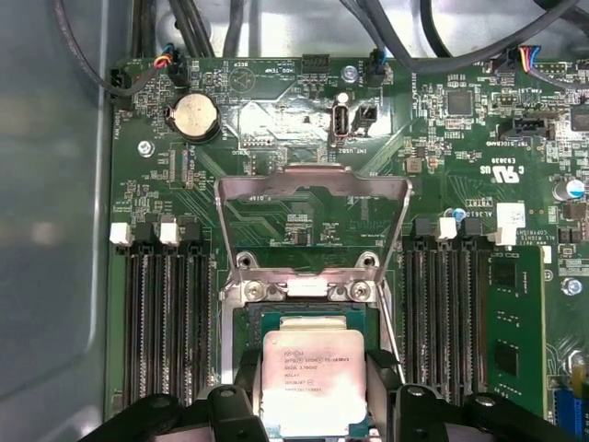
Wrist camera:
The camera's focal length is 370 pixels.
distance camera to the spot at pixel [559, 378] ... 16.2 cm
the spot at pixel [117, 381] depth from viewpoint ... 16.1 cm
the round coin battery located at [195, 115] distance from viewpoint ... 16.4 cm
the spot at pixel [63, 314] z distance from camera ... 13.7 cm
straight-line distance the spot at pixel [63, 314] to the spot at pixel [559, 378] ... 21.1 cm
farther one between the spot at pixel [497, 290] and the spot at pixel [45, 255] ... The spot at pixel [497, 290]
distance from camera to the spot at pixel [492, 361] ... 15.2 cm
